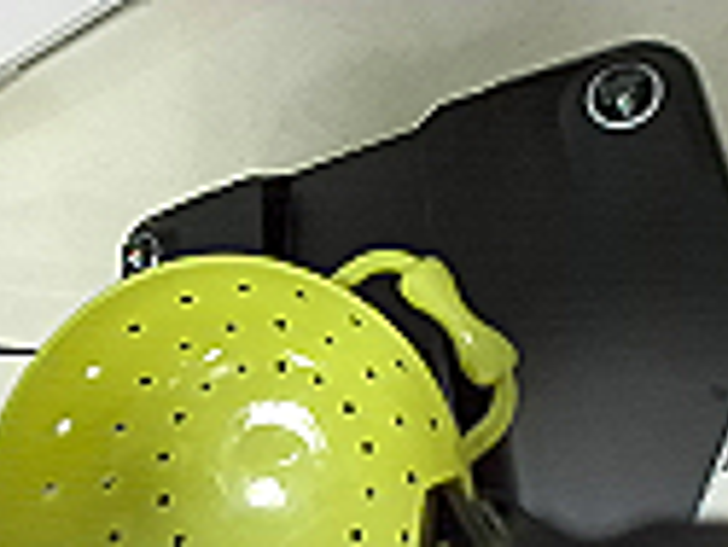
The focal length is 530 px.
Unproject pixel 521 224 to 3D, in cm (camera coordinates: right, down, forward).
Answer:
(12.7, -4.0, 42.1)

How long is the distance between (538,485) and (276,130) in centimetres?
74.0

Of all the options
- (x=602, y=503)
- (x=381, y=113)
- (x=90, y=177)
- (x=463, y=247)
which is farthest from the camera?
(x=90, y=177)

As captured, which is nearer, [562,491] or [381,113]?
[562,491]

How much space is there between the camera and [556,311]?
0.398 metres

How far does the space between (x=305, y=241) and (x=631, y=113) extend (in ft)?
1.139

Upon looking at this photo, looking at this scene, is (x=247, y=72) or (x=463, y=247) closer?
(x=463, y=247)

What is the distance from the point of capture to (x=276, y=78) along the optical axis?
3.087 feet

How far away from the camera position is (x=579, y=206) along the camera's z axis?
40.4cm

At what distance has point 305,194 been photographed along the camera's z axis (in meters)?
0.617

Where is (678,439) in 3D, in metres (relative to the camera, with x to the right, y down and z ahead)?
(0.210, 0.111, 0.343)

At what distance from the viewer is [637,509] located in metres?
0.347

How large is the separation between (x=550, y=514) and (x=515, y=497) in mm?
26

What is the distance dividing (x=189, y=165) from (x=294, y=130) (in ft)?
0.783

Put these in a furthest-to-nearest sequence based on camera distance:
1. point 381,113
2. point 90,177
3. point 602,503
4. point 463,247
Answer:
point 90,177 > point 381,113 > point 463,247 > point 602,503

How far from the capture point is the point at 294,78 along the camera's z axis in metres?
0.924

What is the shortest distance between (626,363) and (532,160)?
0.575 ft

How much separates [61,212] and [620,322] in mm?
1192

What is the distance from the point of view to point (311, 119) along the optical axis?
35.41 inches

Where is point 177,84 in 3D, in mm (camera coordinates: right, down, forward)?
(-366, -375, 1052)

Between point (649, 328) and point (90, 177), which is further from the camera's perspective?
point (90, 177)

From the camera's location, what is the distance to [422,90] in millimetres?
815

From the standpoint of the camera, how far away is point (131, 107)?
1111 mm
